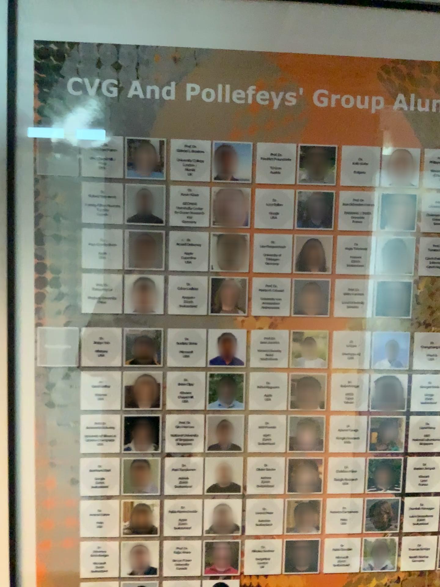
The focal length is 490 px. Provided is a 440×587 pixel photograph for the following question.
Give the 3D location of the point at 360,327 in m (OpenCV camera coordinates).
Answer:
(0.26, 0.08, 0.91)

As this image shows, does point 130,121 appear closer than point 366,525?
Yes

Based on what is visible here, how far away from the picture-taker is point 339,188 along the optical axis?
0.89 m

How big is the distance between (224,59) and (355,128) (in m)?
0.26

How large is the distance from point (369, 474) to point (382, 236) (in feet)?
1.48

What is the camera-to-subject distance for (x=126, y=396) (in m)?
0.89

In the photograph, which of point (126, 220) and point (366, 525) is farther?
point (366, 525)

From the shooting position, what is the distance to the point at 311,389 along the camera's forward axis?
2.99 feet

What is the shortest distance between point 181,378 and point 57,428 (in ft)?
0.79

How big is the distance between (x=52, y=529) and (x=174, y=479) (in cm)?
24

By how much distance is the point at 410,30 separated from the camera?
88 cm

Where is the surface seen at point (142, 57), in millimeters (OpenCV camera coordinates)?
(-133, -397, 849)

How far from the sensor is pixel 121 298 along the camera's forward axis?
2.89ft

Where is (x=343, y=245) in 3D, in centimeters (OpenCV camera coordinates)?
(23, -8, 90)

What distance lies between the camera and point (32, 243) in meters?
0.87

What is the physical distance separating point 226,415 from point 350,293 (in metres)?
0.32

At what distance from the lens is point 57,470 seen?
2.94 feet

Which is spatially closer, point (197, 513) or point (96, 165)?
point (96, 165)

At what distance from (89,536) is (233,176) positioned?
709 mm

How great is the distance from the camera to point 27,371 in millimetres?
882

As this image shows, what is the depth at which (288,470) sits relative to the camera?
0.92 metres
